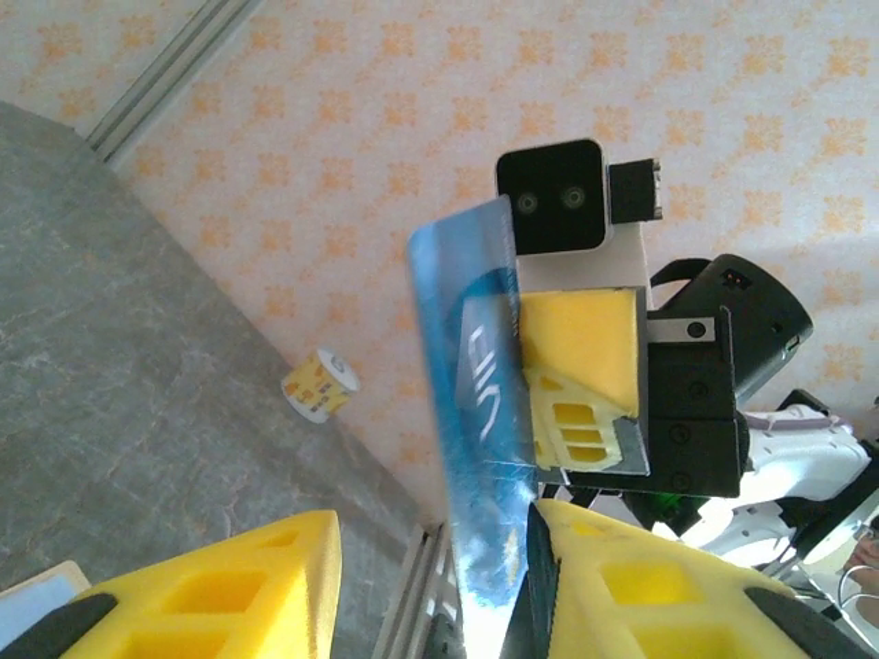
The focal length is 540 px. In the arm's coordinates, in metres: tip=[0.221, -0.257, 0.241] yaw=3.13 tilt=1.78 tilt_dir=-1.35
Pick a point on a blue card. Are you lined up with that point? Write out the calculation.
Blue card: pixel (467, 398)
Where the gripper would land if lowered vertically: (439, 530)
Gap right in the image ~ -0.013 m (as if seen from straight overhead; perspective puts the point's pixel right of the landing spot)
Gap up in the image ~ 0.003 m
Image right, in the arm's axes = (cos(yaw), sin(yaw)) = (cos(3.13), sin(3.13)) = (-1.000, 0.012)
Image up, in the arm's axes = (-sin(yaw), cos(yaw)) = (-0.012, -1.000)
Move = gap right * image right + gap up * image up = -0.013 * (-1.000, 0.012) + 0.003 * (-0.012, -1.000) = (0.013, -0.003) m
Target = tip + move = (0.221, -0.257) + (0.013, -0.003) = (0.234, -0.260) m
Distance to move = sqrt(0.013**2 + (-0.003)**2) = 0.013 m
Lined up (within 0.02 m)? 0.013 < 0.02, so yes
